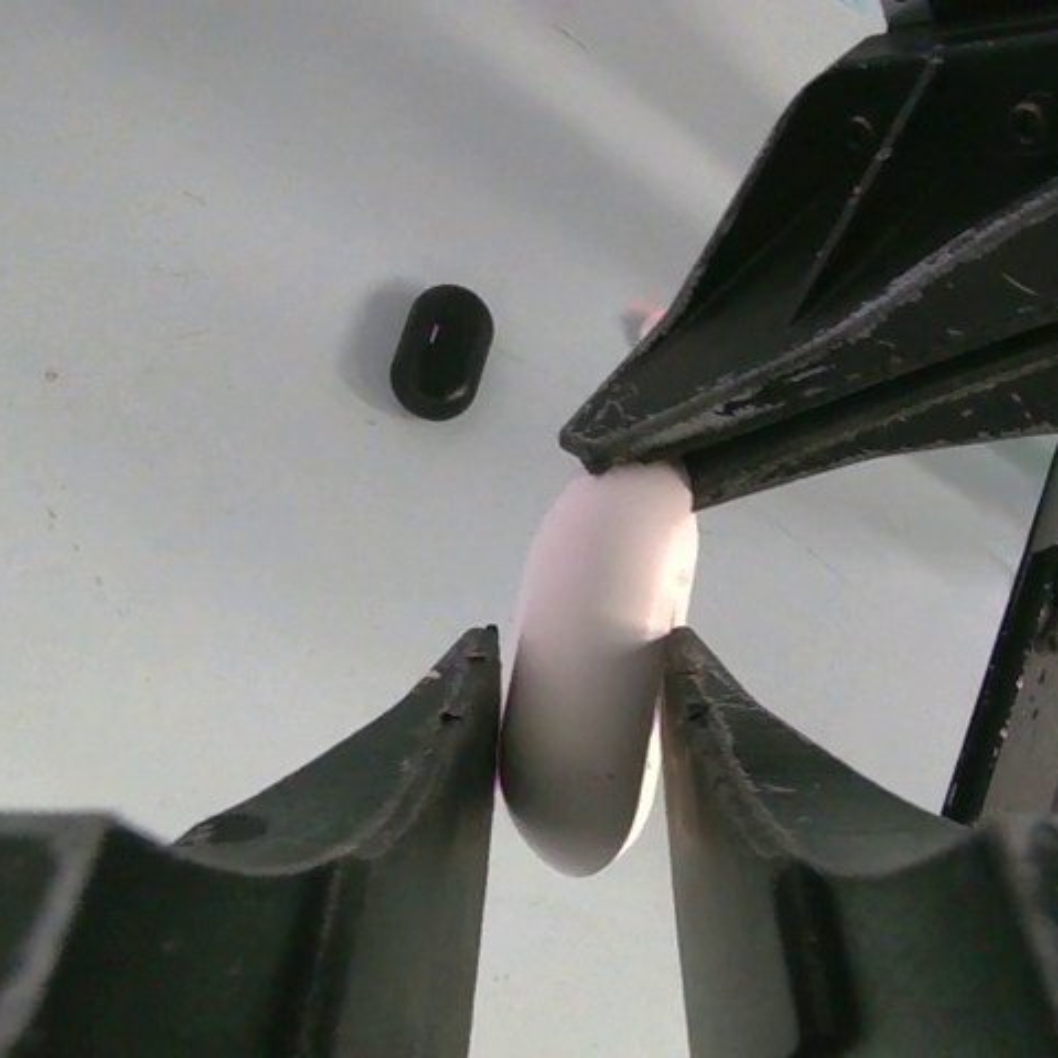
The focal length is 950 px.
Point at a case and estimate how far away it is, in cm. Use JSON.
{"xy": [611, 552], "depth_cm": 13.7}
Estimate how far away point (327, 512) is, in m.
0.403
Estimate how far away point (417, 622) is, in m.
0.405
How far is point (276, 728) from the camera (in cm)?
37.1
